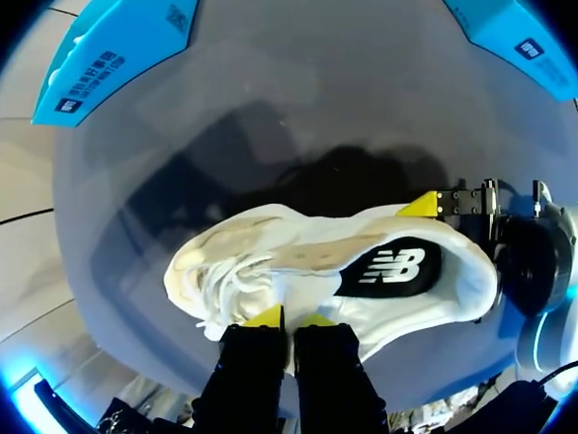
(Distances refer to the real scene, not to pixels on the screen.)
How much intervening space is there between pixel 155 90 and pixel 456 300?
1.328 feet

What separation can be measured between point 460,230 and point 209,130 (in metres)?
0.303

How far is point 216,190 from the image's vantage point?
0.704 feet

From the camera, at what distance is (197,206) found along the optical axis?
0.726ft

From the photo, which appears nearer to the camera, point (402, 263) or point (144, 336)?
point (402, 263)

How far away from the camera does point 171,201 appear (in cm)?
22.6

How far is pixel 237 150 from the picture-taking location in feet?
0.672

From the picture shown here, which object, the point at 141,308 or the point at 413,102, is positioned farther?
the point at 141,308

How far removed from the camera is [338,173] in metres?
0.193

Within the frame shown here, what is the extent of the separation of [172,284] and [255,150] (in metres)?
0.151

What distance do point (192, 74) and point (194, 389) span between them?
551 millimetres

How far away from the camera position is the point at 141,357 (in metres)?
0.309

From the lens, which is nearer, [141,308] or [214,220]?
[214,220]

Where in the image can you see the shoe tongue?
(273,297)

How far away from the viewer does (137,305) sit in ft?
0.894

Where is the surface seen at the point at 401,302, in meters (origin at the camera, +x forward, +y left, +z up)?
(0.145, -0.094, -0.070)

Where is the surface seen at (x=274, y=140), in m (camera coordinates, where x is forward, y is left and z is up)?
(0.198, 0.015, 0.076)

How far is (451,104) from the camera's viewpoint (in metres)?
0.157
